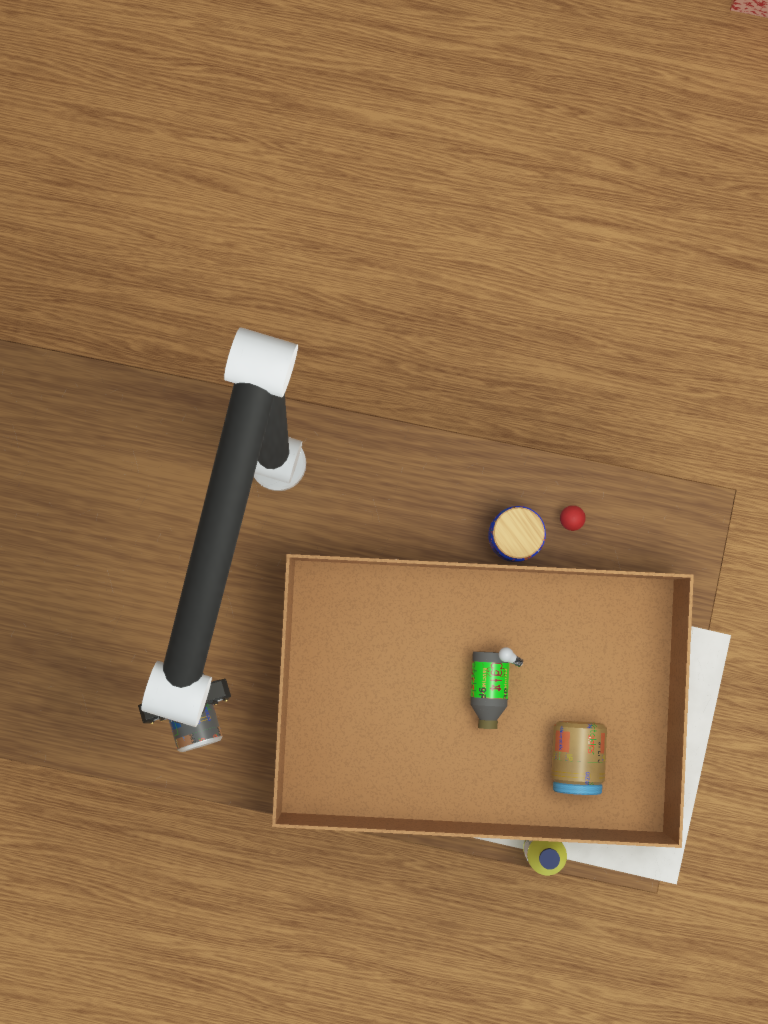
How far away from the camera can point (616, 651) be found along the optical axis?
303.2 centimetres

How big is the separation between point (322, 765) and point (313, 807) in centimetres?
6.6

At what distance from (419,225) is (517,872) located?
130.9 centimetres

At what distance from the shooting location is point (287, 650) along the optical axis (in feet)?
9.673

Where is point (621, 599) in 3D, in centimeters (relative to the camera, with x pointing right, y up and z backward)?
(37.0, -13.6, -303.6)

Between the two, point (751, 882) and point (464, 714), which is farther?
point (751, 882)

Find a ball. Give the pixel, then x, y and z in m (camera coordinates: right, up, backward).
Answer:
[572, 518], at (0.291, -0.010, -3.008)

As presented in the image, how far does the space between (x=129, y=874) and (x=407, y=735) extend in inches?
41.99

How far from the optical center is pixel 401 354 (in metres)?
3.920

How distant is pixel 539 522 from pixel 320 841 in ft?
3.853

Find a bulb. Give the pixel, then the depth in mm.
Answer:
(510, 657), 2961 mm

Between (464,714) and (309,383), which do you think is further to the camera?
(309,383)

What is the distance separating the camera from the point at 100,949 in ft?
12.661

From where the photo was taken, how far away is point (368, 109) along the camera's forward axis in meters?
3.946

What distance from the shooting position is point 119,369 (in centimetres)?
306.2

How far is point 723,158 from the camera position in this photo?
3939mm

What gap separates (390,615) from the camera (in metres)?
3.036

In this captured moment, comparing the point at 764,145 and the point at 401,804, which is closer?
the point at 401,804

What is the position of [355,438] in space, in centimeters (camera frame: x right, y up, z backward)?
(-4.5, 11.5, -305.5)
